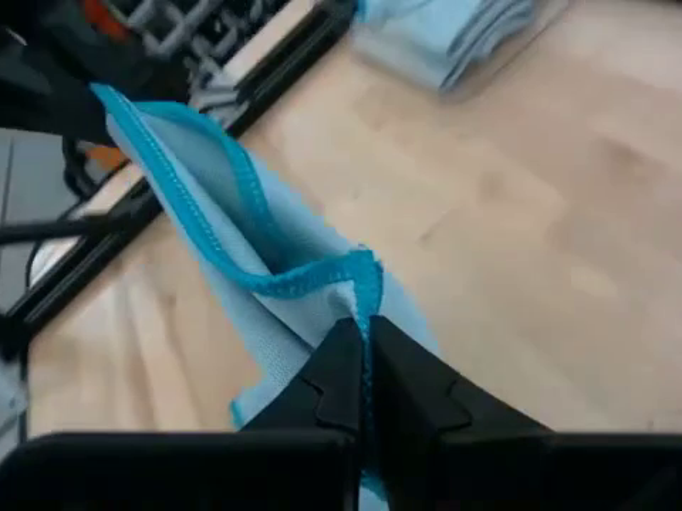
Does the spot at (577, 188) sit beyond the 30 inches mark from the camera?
no
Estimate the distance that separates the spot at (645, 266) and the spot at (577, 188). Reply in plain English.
That's roughly 2.8 inches.
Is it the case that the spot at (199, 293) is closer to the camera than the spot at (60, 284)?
yes
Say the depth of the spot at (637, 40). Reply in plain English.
I'd say 14.1 inches.
